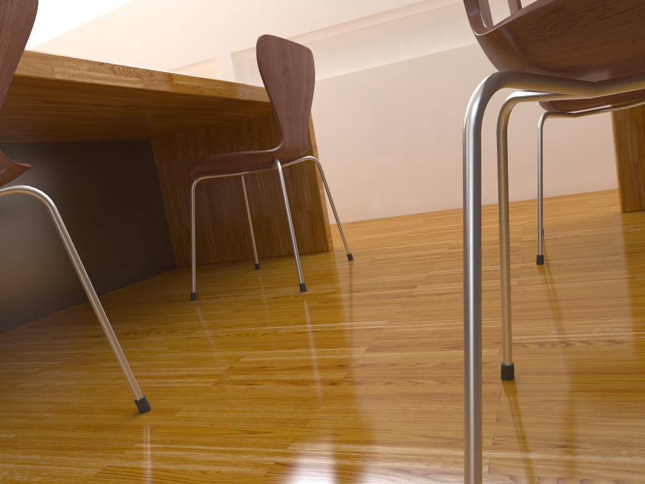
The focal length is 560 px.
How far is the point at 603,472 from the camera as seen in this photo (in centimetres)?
52

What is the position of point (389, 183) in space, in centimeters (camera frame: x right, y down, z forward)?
(36, -32, 301)

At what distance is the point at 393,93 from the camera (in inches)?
115

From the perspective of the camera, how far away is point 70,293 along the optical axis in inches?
74.8

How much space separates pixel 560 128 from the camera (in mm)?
2657

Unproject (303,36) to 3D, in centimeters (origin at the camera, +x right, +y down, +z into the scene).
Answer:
(-10, -114, 311)

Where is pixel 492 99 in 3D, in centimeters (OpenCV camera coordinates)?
(83, -70, 275)

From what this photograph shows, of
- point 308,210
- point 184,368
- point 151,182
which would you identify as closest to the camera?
point 184,368

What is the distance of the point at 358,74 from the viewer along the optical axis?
9.72 ft

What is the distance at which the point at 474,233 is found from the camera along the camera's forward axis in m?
0.37

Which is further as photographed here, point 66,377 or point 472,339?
point 66,377

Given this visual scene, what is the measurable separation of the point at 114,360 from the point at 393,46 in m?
2.48

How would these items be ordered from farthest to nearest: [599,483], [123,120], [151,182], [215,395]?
[151,182] → [123,120] → [215,395] → [599,483]

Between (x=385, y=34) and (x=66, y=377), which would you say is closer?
(x=66, y=377)

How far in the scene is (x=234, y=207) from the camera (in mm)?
2284

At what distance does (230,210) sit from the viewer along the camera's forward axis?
7.52ft

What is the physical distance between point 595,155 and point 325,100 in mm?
1387

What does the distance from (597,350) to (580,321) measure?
14cm

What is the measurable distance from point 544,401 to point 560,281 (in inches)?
22.9

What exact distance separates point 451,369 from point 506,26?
0.57 metres

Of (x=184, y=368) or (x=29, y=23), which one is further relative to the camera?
(x=184, y=368)

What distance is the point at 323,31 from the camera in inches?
120

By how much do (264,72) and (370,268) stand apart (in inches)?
25.3
